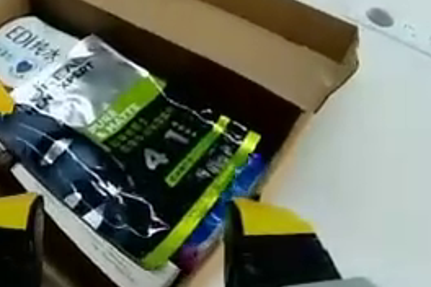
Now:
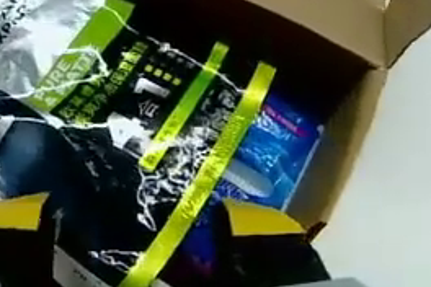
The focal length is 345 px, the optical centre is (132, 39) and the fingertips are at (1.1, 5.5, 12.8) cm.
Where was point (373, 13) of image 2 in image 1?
[320, 86]
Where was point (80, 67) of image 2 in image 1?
[125, 116]
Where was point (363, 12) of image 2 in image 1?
[310, 84]
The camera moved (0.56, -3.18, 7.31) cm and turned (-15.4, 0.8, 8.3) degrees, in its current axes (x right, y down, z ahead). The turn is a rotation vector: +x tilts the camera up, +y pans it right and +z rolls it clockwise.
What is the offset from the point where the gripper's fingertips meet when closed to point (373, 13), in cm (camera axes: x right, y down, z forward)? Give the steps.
In image 1: (320, 86)
Lens distortion: too large to triangulate
Estimated depth ≈ 14.0 cm
Right of the camera ≈ 11.9 cm
Down from the camera ≈ -1.3 cm
From the fingertips = (right, down, depth) − fingertips = (11.9, -1.3, 14.0) − (1.1, 5.5, 12.8) = (10.8, -6.8, 1.2) cm
Between the fingers? no
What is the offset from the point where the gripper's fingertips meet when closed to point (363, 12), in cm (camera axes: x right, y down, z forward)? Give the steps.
In image 1: (310, 84)
Lens distortion: too large to triangulate
Estimated depth ≈ 14.0 cm
Right of the camera ≈ 11.2 cm
Down from the camera ≈ -1.3 cm
From the fingertips = (right, down, depth) − fingertips = (11.2, -1.3, 14.0) − (1.1, 5.5, 12.8) = (10.1, -6.8, 1.2) cm
Between the fingers? no
